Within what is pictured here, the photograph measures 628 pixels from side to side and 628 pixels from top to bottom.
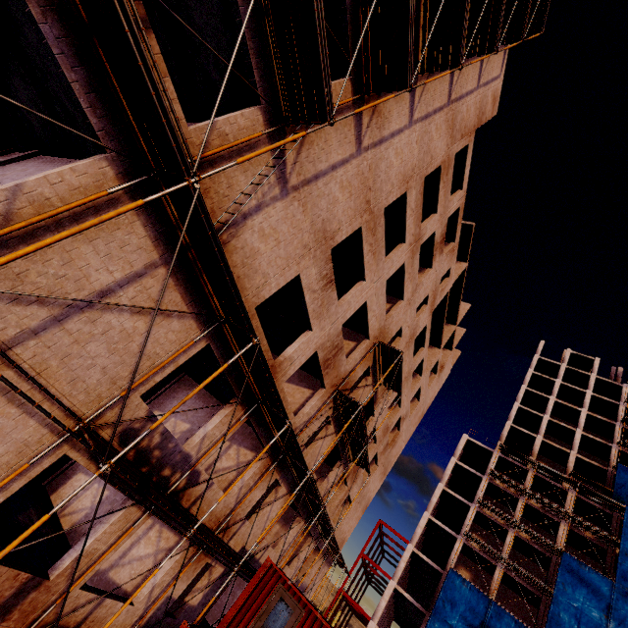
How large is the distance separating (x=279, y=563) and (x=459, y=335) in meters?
30.9

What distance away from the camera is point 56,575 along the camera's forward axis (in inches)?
309

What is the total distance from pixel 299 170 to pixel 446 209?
46.4ft

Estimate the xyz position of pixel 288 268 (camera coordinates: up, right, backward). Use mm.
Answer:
(1555, -853, -10703)

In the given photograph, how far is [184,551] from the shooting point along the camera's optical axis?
11.4 m

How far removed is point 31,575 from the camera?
738 cm

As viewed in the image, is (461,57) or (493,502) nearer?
(461,57)

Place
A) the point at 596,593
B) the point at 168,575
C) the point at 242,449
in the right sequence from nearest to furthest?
the point at 168,575, the point at 242,449, the point at 596,593

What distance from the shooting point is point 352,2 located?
29.9 feet

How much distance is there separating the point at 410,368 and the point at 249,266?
784 inches

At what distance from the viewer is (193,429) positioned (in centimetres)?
1558

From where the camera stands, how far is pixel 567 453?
144 ft

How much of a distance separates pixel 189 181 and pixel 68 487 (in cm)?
1626

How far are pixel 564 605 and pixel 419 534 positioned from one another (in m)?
13.1

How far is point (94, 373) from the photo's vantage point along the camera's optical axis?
698 centimetres

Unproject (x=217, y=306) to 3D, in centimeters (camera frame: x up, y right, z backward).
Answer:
(20, -266, -864)

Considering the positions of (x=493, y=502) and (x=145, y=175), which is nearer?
(x=145, y=175)

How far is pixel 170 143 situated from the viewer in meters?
5.46

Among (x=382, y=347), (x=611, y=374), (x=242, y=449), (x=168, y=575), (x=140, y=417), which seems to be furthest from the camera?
(x=611, y=374)

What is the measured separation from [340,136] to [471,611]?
134 ft

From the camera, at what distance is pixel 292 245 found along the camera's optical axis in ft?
34.4

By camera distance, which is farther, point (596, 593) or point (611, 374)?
point (611, 374)

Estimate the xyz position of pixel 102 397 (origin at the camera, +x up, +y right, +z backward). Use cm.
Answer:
(-195, -491, -729)
